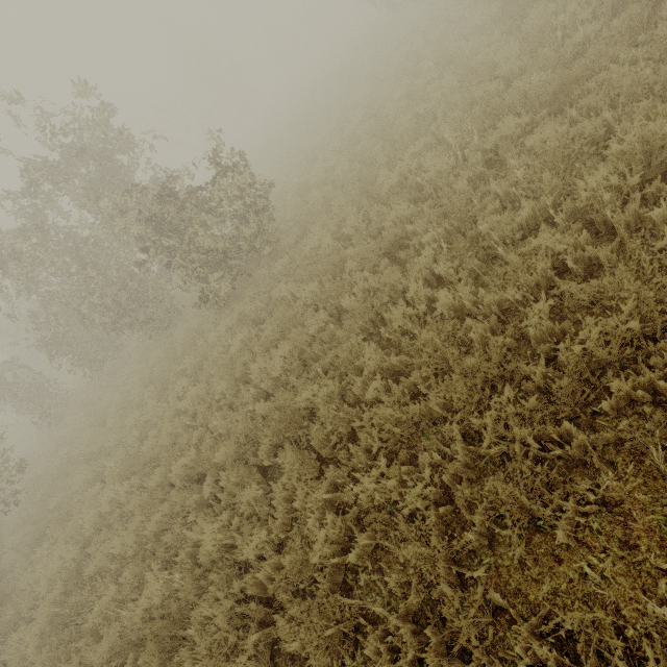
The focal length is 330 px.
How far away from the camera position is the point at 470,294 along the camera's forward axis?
430 cm

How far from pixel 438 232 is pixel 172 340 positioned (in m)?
9.15

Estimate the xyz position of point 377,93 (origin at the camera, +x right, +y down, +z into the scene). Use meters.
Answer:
(1.78, -9.63, 13.38)

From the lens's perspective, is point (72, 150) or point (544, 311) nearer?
point (544, 311)

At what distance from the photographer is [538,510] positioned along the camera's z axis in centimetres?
270

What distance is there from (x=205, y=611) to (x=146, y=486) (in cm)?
360

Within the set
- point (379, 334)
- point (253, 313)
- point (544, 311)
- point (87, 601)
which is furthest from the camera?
point (253, 313)

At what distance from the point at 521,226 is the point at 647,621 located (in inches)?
167

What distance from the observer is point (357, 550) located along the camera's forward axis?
11.6ft

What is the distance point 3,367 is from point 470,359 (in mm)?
20904

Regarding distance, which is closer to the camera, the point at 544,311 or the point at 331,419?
the point at 544,311

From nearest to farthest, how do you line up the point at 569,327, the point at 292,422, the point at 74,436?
the point at 569,327 → the point at 292,422 → the point at 74,436

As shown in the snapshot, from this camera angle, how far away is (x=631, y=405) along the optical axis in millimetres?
2902

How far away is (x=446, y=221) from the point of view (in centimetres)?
553

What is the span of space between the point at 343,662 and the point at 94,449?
33.7ft

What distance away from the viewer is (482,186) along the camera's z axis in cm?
570

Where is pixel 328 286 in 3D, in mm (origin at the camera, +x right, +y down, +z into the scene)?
(-88, -894, 6289)

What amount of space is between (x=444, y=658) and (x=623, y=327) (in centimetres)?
301

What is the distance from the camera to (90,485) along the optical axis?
9.64 meters

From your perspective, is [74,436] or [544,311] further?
[74,436]

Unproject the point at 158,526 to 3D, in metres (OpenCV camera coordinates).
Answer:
(-3.02, 3.34, 5.76)

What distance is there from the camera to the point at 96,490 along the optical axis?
8.99m
